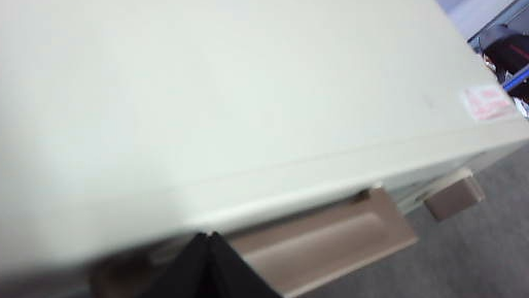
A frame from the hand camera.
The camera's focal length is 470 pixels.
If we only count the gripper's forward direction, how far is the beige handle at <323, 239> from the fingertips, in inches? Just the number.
1.4
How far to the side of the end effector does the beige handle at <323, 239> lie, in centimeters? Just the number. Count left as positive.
-4.3
